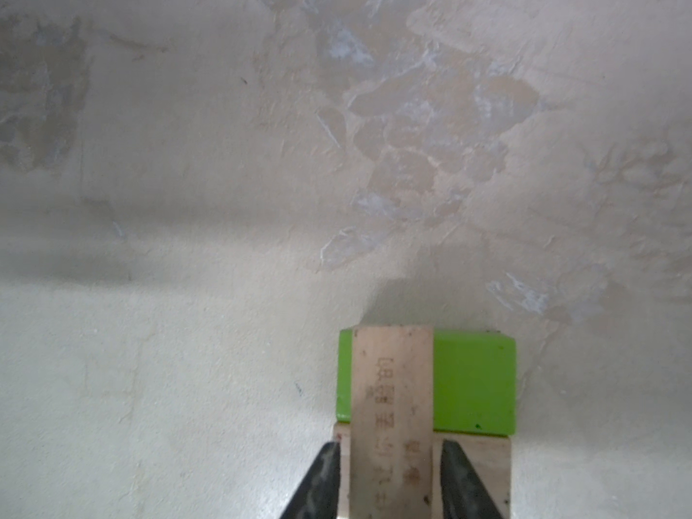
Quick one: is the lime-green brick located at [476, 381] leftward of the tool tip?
no

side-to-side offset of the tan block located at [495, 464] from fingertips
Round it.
Best guess: 3 cm to the right.

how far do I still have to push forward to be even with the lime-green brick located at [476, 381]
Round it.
Approximately 2 cm.

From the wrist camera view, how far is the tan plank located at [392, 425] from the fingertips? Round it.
Looks like 1 cm.

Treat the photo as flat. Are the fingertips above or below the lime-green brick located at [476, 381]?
The fingertips appear below the lime-green brick located at [476, 381] in the photo.

